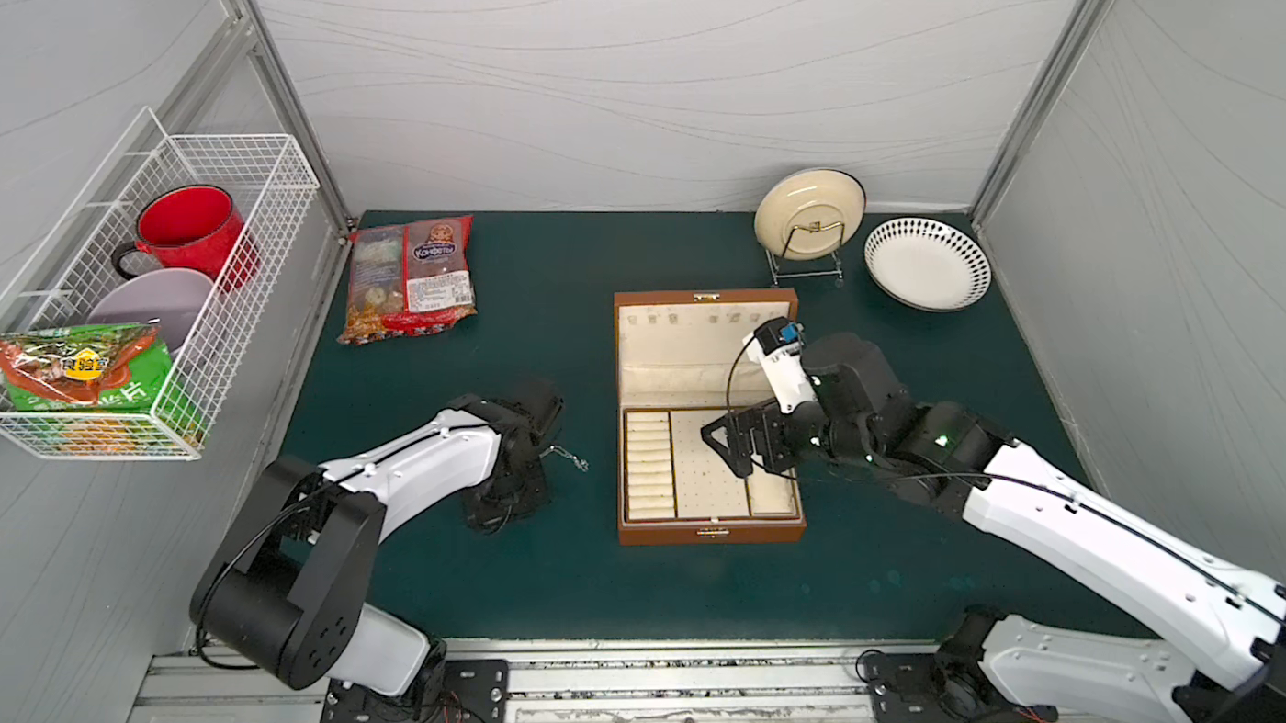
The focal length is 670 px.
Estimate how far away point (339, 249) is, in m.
1.251
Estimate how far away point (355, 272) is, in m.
1.100
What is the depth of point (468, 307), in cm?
106.9
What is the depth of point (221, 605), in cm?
44.0
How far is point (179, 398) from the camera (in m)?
0.569
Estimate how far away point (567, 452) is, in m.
0.943
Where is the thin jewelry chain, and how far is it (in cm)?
(584, 466), 93.1 cm
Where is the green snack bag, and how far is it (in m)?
(115, 367), 0.542 m
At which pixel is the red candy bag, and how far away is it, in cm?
(409, 277), 108.3 cm
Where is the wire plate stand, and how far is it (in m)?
(835, 274), 1.123 m
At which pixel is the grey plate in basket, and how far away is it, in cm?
(180, 291), 64.7 cm
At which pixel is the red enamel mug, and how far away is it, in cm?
(196, 225), 66.6 cm
